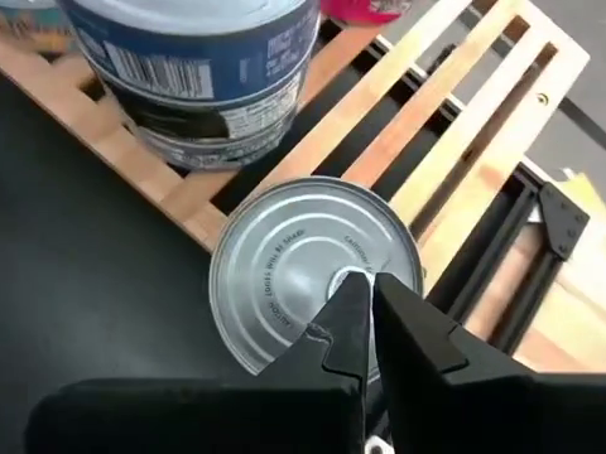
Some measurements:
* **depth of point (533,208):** 15.5 inches
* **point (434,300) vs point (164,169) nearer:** point (164,169)
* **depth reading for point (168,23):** 4.1 inches
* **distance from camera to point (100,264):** 13.6 inches
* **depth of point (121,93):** 5.5 inches
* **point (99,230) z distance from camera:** 13.8 inches
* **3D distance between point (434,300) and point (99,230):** 11.7 inches
